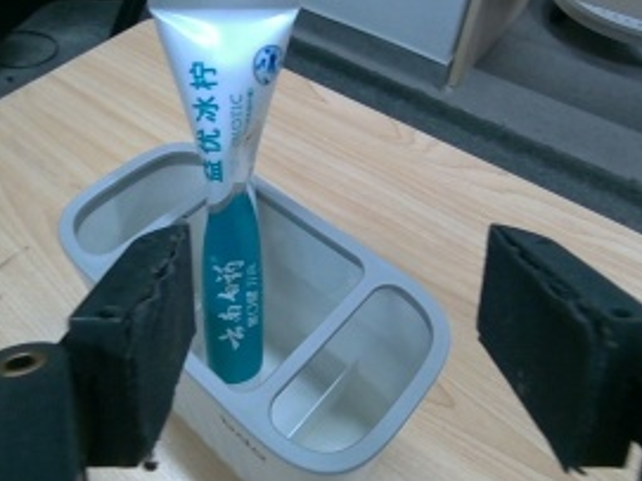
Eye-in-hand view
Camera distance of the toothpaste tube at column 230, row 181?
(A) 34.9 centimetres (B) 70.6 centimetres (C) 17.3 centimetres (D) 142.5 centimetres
(C)
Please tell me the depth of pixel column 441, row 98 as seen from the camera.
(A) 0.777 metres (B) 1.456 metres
(B)
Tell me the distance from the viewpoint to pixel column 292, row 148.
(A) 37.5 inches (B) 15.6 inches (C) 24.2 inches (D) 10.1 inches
(B)
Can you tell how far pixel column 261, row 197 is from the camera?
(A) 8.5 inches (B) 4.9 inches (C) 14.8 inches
(A)
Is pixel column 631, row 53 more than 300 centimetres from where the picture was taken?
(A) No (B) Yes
(A)
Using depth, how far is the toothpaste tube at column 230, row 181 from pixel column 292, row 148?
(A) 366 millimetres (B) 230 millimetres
(B)
